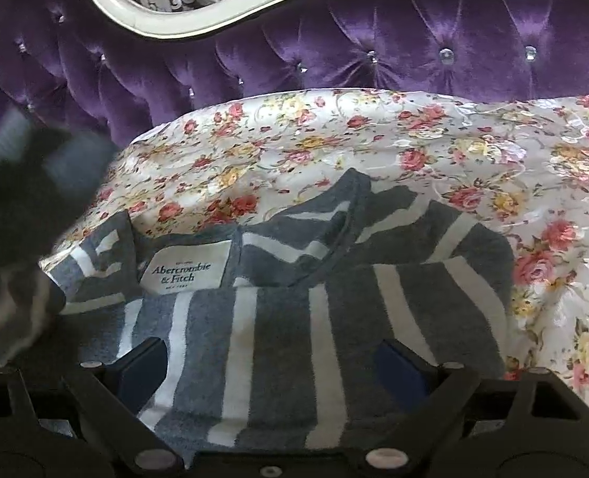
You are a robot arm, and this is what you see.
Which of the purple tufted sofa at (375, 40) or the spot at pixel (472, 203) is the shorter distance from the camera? The spot at pixel (472, 203).
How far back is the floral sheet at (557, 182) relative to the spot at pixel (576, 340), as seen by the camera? Roughly 84 millimeters.
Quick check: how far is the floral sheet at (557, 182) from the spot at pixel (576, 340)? Roughly 133 millimeters.
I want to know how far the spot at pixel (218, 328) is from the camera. Roughly 202 millimeters.
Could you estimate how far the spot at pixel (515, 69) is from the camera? Roughly 342 millimeters.
